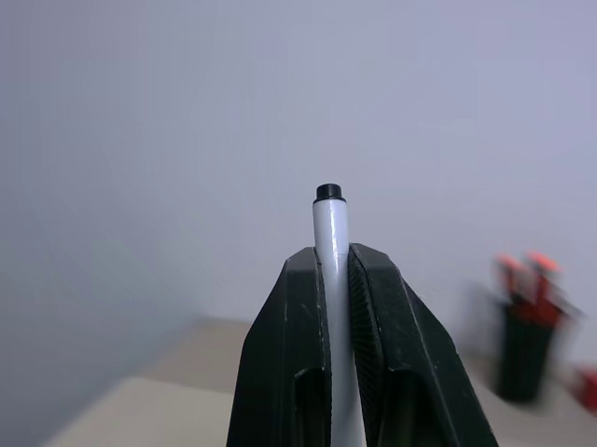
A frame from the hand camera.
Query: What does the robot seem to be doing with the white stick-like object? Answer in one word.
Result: Grasping
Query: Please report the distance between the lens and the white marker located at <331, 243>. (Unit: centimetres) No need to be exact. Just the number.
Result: 9
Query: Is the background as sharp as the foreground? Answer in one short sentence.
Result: No, the background is much blurrier than the foreground.
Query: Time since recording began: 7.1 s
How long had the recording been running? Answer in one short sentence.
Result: The recording had been running for 7.1 s.
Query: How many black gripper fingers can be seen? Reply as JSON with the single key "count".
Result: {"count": 2}
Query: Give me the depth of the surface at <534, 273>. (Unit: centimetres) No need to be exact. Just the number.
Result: 43
